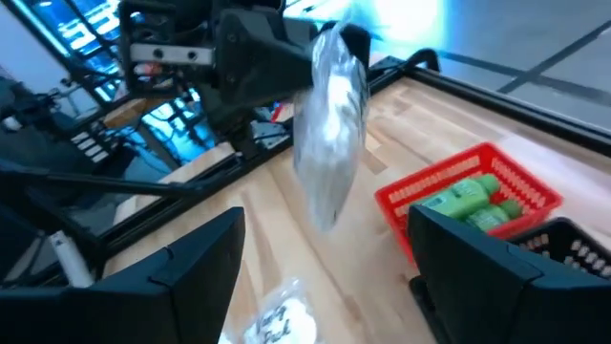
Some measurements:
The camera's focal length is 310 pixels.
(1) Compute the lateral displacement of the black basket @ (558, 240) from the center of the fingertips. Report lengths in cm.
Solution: 22.2 centimetres right or so.
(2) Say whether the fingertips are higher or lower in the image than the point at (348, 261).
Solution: The fingertips are higher in the image.
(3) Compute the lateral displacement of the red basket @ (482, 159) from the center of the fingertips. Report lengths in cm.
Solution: 20.6 centimetres right or so.
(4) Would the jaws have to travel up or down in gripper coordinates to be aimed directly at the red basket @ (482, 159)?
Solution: Go down.
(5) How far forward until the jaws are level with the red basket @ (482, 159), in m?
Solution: Roughly 0.264 metres.
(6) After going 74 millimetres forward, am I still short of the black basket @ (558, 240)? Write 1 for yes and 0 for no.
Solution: 1
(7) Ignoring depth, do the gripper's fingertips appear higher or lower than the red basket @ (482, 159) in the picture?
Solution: In the picture, the gripper's fingertips appear lower than the red basket @ (482, 159).
